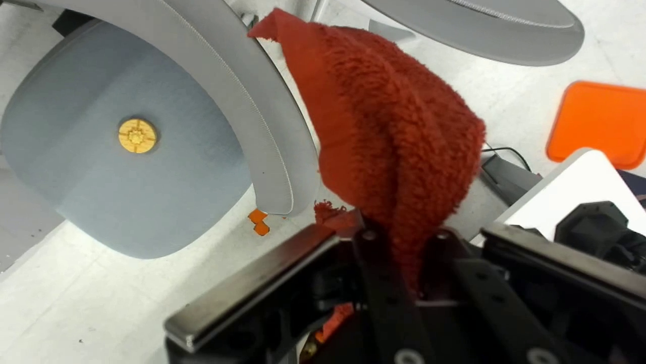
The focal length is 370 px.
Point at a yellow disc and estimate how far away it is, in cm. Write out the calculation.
Position in the image: (137, 136)
Opposite edges: (118, 135), (157, 135)
Span in pixels = 157 − 118 = 39 px
Real span ≈ 7.6 cm
Depth = focal length × real span / span in pixels = 370 × 7.6 / 39 = 72.1 cm
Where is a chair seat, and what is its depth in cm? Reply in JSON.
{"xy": [101, 191], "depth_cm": 80.9}
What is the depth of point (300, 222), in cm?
136.6
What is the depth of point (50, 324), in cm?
138.0
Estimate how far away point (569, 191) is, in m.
0.728
